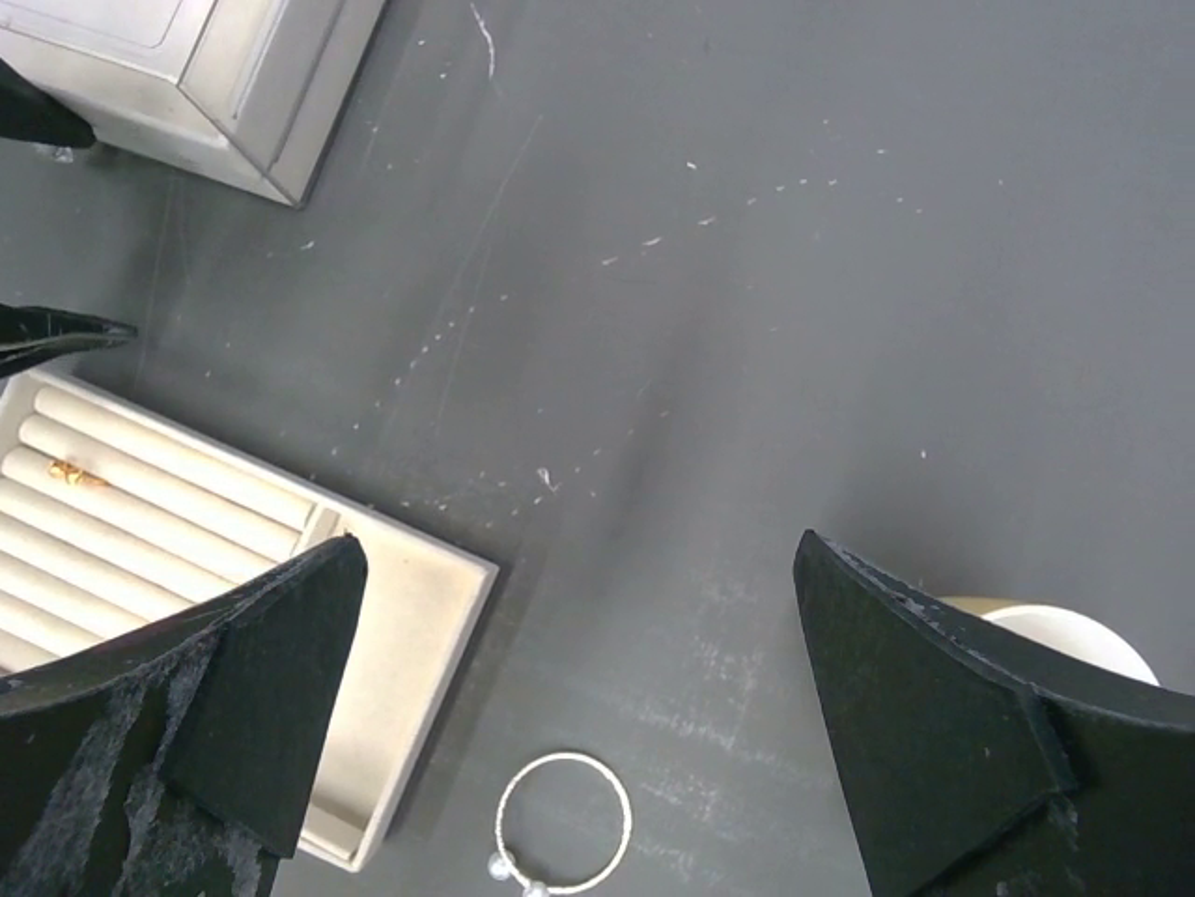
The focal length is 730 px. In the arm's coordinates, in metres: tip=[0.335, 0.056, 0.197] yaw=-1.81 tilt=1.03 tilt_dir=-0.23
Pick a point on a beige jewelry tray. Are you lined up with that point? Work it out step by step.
Beige jewelry tray: pixel (135, 518)
Going straight down, the gripper lands at: (592, 564)
Offset right in the image ~ -0.203 m
Offset up in the image ~ 0.018 m
Image right, in the arm's axes = (cos(yaw), sin(yaw)) = (cos(-1.81), sin(-1.81)) = (-0.237, -0.972)
Image up, in the arm's axes = (-sin(yaw), cos(yaw)) = (0.972, -0.237)
Move = offset right * image right + offset up * image up = -0.203 * (-0.237, -0.972) + 0.018 * (0.972, -0.237) = (0.066, 0.193) m
Goal = tip + move = (0.335, 0.056) + (0.066, 0.193) = (0.401, 0.249) m
Length of the move = sqrt(0.066**2 + 0.193**2) = 0.204 m
Lined up (within 0.02 m)? 0.204 >= 0.02, so no
